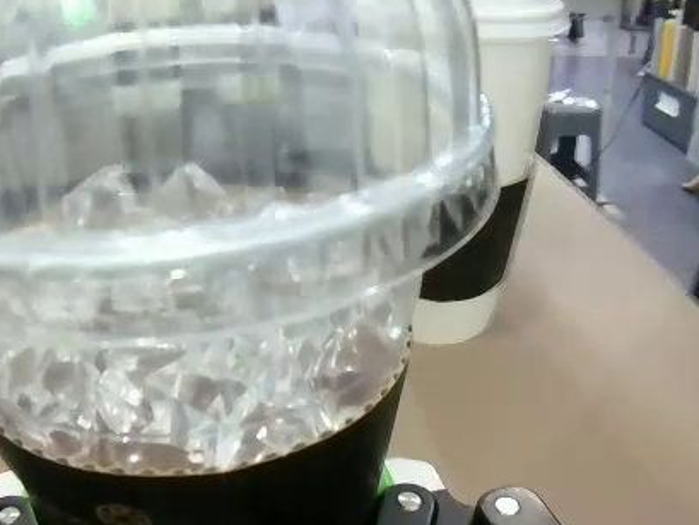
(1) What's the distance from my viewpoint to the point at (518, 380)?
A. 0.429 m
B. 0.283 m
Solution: B. 0.283 m
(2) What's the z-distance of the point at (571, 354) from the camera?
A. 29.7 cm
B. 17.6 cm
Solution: A. 29.7 cm
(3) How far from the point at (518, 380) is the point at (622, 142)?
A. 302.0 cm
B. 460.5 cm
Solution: A. 302.0 cm
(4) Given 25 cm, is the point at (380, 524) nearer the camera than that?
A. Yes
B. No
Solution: A. Yes
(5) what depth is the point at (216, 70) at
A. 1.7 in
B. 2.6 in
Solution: B. 2.6 in
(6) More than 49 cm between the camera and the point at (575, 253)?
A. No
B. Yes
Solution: A. No
